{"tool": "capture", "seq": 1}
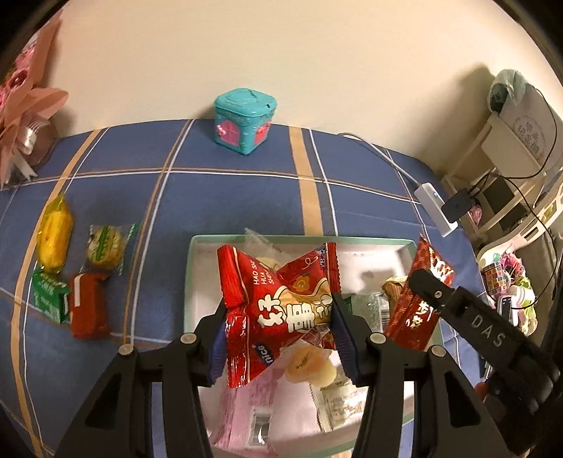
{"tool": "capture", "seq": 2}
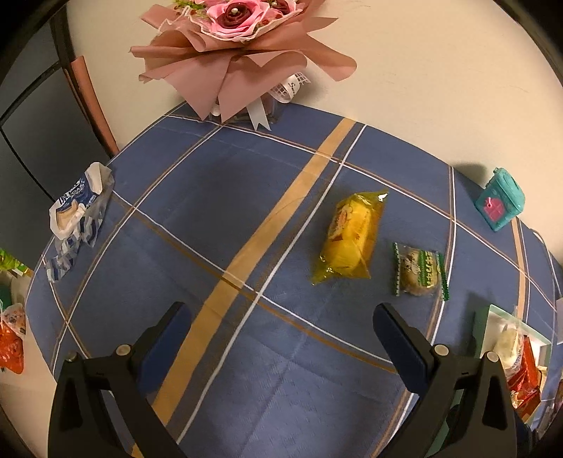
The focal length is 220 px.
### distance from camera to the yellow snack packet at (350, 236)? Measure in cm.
19.5 centimeters

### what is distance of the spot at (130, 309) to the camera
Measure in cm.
20.1 centimeters

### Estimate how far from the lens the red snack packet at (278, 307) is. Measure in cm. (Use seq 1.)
9.9 centimeters

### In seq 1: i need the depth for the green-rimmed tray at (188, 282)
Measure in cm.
18.2 centimeters

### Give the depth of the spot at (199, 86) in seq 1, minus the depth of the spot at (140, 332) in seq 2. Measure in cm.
10.8 centimeters

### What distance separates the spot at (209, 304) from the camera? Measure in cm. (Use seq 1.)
20.1 centimeters

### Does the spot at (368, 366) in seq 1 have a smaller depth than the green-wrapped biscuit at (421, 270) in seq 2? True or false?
true

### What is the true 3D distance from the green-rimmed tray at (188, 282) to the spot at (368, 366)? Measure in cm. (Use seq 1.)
16.5 centimeters

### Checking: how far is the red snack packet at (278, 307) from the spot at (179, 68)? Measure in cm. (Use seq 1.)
40.8 centimeters

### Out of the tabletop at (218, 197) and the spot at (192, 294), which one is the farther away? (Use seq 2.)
the tabletop at (218, 197)

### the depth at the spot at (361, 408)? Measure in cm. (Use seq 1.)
15.8 centimeters

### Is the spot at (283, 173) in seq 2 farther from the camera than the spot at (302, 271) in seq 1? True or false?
true

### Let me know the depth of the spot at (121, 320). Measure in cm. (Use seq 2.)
19.4 centimeters

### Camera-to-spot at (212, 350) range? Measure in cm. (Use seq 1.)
7.2 centimeters

